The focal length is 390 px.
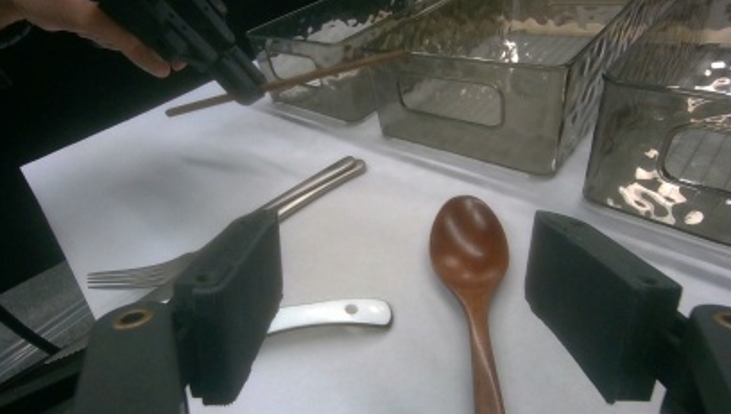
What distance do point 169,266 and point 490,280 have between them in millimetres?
205

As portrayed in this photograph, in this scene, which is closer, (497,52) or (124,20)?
(124,20)

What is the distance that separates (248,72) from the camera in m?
0.303

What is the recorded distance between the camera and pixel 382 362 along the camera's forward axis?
0.182 metres

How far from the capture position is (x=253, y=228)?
0.283 ft

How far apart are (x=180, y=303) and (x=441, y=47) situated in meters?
0.366

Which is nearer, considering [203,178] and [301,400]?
[301,400]

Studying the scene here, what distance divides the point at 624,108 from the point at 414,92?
140 millimetres

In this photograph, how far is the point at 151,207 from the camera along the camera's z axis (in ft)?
1.081

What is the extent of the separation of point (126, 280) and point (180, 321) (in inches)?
8.54

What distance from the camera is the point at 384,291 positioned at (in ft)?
0.703

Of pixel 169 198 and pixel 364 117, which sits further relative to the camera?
pixel 364 117

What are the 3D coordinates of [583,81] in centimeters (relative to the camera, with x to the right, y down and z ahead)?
(13.1, -7.5, 23.2)

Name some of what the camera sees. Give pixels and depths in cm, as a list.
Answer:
- brown wooden spoon (472, 262): 19.8 cm

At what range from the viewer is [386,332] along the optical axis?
0.637ft

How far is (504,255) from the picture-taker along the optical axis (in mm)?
201

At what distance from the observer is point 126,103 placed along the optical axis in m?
1.131

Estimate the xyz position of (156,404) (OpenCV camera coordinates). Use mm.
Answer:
(-26, 24, 47)
